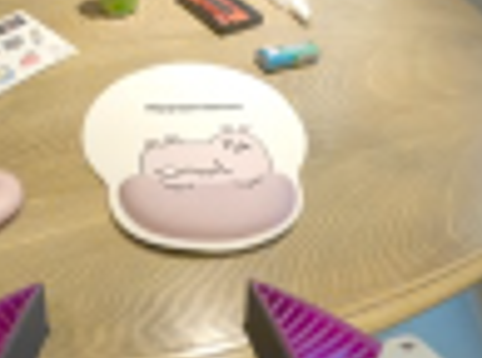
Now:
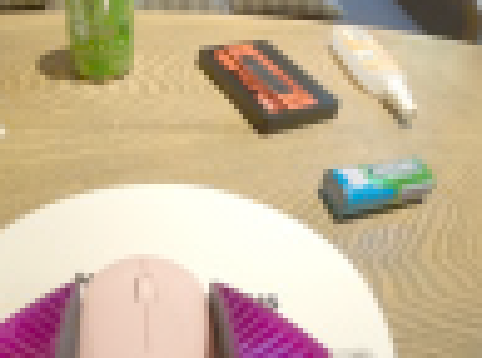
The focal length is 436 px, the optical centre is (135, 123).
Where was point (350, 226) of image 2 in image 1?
[274, 75]
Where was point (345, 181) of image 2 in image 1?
[267, 52]
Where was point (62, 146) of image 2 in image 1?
[114, 53]
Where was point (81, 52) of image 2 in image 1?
[110, 1]
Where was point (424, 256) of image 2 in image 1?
[317, 88]
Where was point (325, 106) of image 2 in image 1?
[255, 19]
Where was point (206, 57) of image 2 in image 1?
out of view
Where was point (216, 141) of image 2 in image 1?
[196, 42]
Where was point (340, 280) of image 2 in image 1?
[270, 97]
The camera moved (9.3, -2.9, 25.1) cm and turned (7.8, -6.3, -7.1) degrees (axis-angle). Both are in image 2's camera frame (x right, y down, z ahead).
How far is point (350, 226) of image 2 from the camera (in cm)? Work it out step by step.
In image 1: (274, 75)
Lens distortion: too large to triangulate
Depth ~ 24.3 cm
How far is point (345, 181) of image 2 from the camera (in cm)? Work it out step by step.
In image 1: (267, 52)
Lens distortion: too large to triangulate
Depth ~ 24.8 cm
